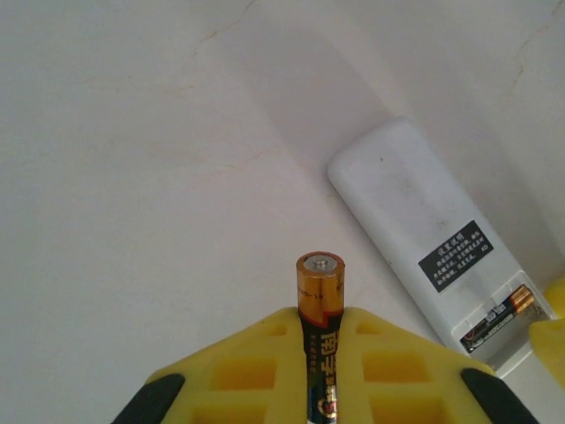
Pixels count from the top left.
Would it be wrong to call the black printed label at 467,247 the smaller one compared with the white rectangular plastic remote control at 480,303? no
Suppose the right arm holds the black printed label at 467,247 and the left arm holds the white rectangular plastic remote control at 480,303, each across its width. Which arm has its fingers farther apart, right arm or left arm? left arm
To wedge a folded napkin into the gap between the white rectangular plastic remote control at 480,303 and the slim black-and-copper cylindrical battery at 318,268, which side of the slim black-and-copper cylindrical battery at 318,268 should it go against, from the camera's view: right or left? right
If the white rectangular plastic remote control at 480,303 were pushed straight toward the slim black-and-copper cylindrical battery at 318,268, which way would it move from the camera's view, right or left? left
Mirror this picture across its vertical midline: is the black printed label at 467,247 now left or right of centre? left
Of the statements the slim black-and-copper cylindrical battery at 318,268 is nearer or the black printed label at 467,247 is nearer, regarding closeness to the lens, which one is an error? the black printed label is nearer
